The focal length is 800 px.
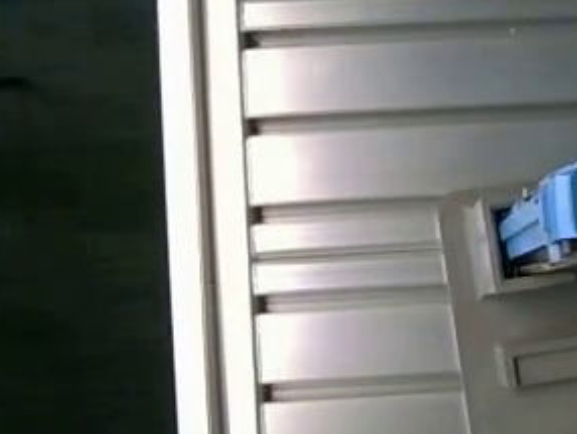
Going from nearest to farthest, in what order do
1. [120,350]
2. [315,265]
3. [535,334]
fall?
1. [535,334]
2. [315,265]
3. [120,350]

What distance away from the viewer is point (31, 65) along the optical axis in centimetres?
124.6

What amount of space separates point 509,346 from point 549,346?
0.056 ft

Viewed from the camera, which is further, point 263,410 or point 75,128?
point 75,128

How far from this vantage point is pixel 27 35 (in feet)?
4.105

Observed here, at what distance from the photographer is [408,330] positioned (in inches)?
13.77

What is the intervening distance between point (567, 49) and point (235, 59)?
5.92 inches

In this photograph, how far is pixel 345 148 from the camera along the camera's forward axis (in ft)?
1.184

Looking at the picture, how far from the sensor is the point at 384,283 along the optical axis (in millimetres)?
353

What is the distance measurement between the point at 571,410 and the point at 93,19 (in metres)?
1.063

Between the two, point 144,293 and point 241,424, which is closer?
point 241,424

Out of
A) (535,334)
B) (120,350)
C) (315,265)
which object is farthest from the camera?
(120,350)

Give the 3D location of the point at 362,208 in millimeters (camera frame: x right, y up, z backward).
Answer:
(34, 4, -358)

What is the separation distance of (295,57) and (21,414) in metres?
0.983

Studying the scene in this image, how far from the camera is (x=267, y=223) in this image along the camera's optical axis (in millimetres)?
363

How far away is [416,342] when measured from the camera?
349mm

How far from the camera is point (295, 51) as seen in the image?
367 millimetres

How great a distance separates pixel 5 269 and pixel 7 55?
1.027 ft

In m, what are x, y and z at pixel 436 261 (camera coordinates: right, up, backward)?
(0.066, -0.020, -0.351)

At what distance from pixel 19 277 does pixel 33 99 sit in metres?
0.260

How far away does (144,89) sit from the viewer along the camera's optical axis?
1222mm

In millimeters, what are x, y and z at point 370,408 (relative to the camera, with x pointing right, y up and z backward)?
(36, -85, -349)

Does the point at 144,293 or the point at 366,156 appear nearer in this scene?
the point at 366,156
